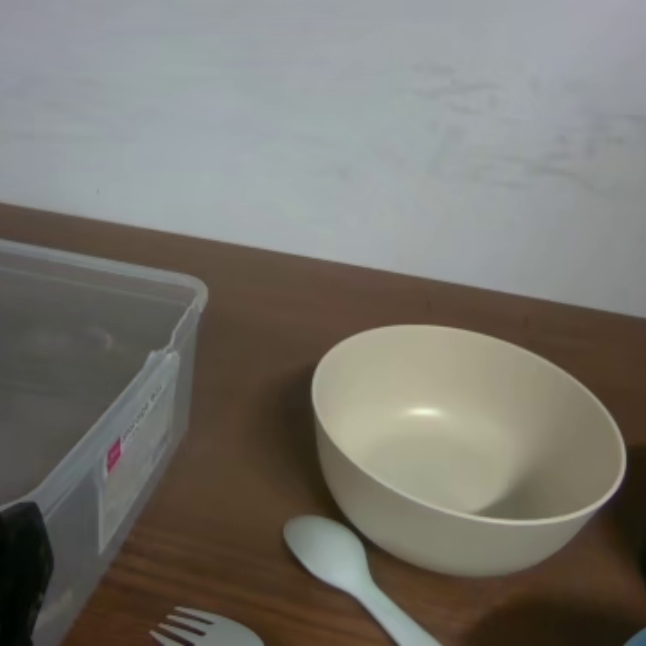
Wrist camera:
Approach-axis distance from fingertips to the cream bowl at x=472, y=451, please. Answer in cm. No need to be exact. about 24 centimetres
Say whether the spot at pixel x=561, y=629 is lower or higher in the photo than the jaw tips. lower
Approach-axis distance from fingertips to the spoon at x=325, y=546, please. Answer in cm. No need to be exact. about 15 centimetres
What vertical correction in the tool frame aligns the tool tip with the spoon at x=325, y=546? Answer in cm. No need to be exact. down: 15 centimetres
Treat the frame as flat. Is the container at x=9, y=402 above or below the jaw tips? above
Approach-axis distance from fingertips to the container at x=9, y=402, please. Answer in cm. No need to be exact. about 24 centimetres
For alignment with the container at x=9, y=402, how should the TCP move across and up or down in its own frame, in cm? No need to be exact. left: 20 centimetres, down: 13 centimetres
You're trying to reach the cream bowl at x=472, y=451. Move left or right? right
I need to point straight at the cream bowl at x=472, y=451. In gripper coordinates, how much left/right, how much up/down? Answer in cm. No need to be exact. right: 9 centimetres, down: 16 centimetres
